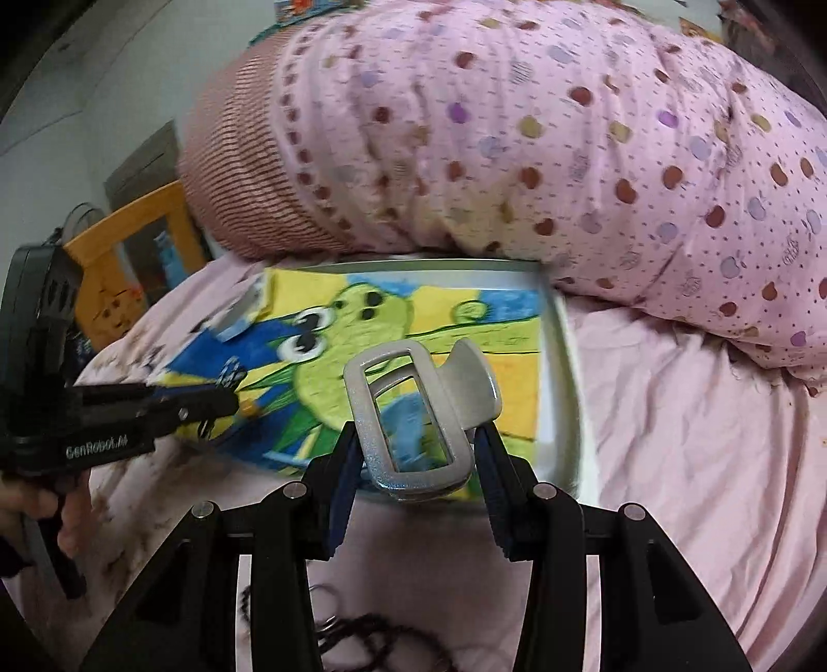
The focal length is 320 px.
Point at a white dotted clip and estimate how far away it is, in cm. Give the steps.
Pixel: (460, 393)
Opposite edges: (357, 433), (501, 398)
Span in the image = √((501 - 357)² + (433 - 398)²) = 148 px
True span ≈ 5.0 cm
Depth = focal length · true span / span in the image = 320 · 5.0 / 148 = 10.8 cm
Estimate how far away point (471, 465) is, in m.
0.098
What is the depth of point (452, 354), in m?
0.122
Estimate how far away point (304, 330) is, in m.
0.333
